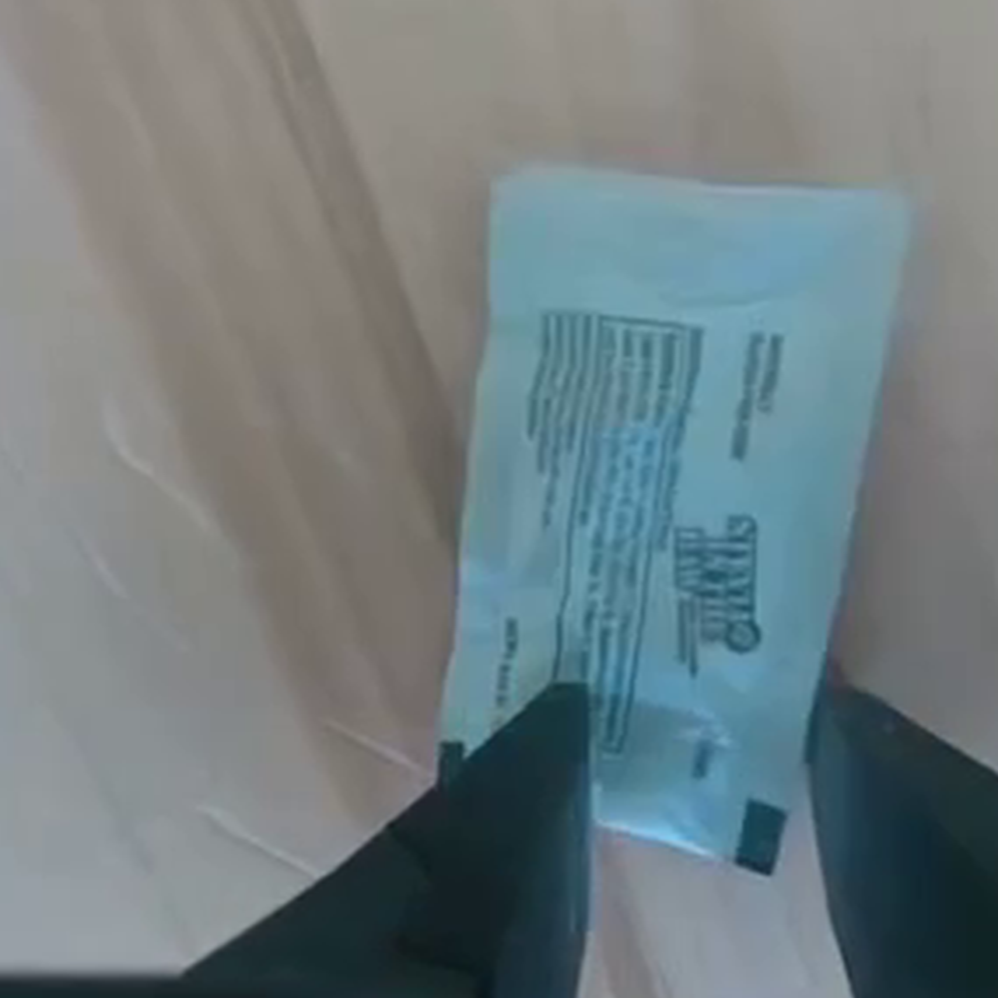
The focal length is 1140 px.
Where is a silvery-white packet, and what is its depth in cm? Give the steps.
Pixel: (674, 449)
Endpoints: (471, 469), (849, 538)
Size in the image = √((849 - 471)² + (538 - 469)²) = 384 px
Actual size ≈ 3.4 cm
Distance from the camera = focal length · actual size / size in the image = 1140 · 3.4 / 384 = 10.1 cm
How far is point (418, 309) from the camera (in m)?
0.10
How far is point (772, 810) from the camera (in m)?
0.11
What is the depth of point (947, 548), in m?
0.10
